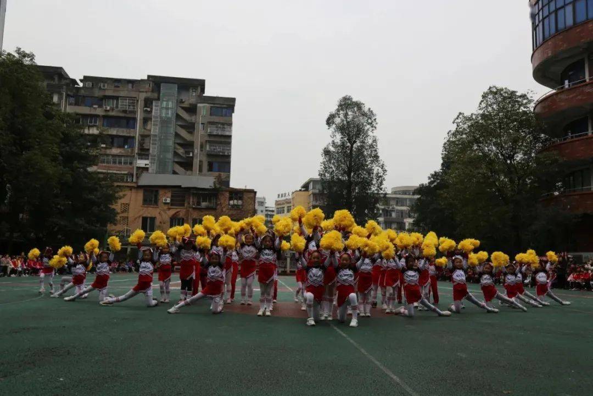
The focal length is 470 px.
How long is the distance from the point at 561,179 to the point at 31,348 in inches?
1267

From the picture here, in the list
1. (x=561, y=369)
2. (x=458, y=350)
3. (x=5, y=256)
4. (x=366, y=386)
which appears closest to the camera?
(x=366, y=386)

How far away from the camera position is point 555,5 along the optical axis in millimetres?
30938

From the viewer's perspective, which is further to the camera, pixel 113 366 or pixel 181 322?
pixel 181 322

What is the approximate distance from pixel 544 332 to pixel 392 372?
5.04 m

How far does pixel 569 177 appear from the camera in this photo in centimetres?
3147

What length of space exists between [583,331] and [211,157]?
53.2m

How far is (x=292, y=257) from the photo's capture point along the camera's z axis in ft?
35.9

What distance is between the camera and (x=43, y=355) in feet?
19.8

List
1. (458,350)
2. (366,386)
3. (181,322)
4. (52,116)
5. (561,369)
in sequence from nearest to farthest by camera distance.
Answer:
(366,386)
(561,369)
(458,350)
(181,322)
(52,116)

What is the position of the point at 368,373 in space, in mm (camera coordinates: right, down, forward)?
(857, 2092, 5590)

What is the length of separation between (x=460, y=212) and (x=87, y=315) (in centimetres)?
2769

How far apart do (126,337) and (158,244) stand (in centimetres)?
520

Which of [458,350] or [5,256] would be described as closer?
[458,350]

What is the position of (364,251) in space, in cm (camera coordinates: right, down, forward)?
(141, 110, 973)

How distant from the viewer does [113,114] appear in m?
57.3

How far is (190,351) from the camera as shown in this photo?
6473mm

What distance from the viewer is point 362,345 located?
24.1 feet

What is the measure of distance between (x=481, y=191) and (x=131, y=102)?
43963 millimetres

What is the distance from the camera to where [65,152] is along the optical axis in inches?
1321

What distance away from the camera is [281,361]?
6.05 meters

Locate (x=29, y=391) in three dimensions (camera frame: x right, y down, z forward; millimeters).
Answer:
(-2637, 1905, 4613)

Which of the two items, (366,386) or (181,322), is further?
(181,322)
